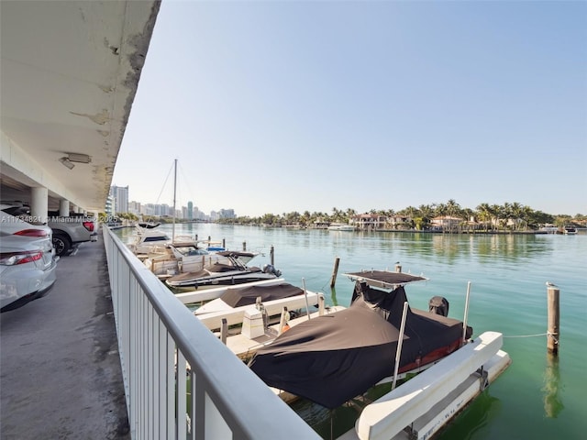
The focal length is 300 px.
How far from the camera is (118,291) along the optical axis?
3.12m

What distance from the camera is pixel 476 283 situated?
17578mm

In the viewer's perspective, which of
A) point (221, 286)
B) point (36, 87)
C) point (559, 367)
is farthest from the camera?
point (221, 286)

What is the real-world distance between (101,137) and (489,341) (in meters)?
8.30

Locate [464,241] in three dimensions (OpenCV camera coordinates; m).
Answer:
(30.16, 3.80, 53.34)

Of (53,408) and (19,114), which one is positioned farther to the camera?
(19,114)

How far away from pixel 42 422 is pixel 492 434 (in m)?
6.53

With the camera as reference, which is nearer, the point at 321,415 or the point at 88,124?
the point at 88,124

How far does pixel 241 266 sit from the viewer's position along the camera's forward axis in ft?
46.8

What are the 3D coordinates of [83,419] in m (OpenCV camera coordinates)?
(-1.47, 1.40, 2.12)

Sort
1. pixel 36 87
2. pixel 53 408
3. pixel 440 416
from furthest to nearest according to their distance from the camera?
pixel 440 416
pixel 36 87
pixel 53 408

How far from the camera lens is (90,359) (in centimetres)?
298

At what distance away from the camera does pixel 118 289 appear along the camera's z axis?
123 inches

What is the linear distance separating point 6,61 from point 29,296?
2.55 meters

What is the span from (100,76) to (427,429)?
6278mm

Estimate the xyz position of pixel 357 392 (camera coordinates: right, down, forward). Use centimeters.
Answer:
(94, 254, 444)

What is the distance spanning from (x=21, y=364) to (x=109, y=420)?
57.5 inches

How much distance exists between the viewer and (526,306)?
43.4 ft

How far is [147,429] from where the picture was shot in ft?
4.86

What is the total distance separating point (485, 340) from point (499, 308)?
8.02 metres

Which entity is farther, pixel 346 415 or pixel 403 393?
pixel 346 415

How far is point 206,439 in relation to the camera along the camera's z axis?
773mm

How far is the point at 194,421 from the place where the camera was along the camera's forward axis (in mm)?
796
